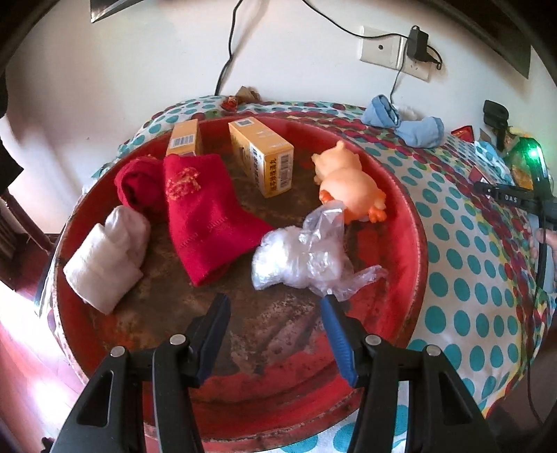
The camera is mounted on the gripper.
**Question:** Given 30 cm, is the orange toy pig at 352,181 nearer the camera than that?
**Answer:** yes

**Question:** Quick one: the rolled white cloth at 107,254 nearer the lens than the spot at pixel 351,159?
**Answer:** yes

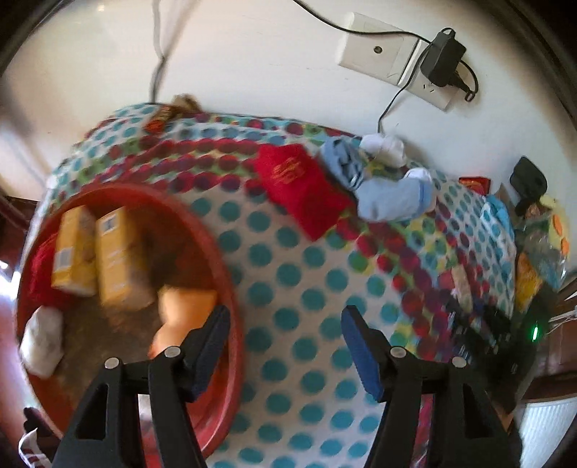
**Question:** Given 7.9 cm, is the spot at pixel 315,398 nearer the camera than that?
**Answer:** no

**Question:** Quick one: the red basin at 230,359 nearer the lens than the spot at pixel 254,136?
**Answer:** yes

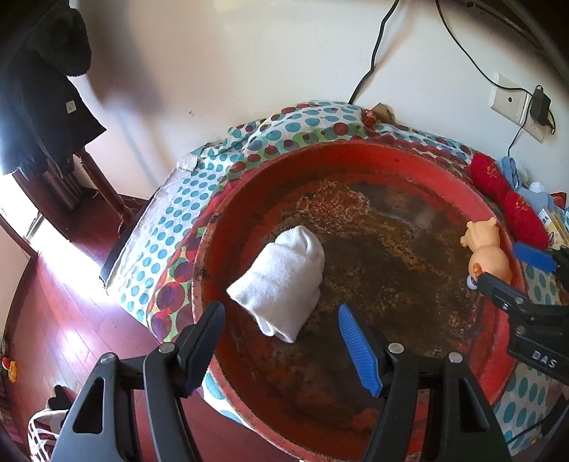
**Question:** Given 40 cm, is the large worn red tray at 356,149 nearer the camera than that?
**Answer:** yes

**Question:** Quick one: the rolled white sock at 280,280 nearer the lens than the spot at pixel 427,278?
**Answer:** yes

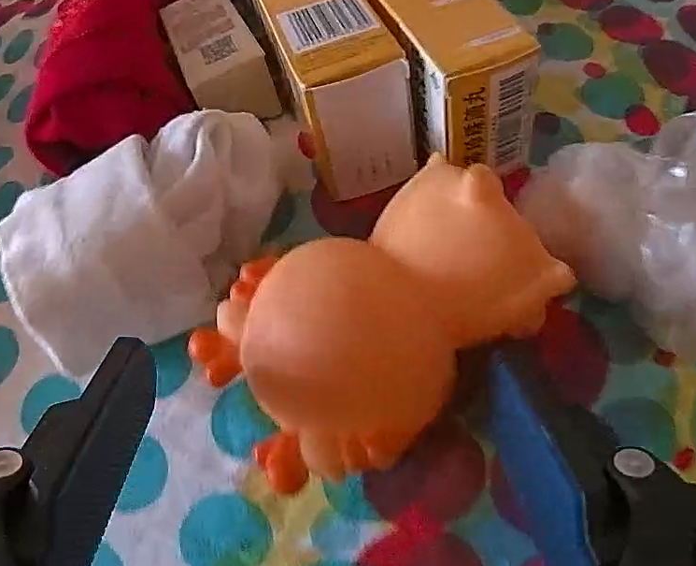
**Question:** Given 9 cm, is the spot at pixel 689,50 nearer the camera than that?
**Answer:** no

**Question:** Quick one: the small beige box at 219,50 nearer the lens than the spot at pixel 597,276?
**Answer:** no

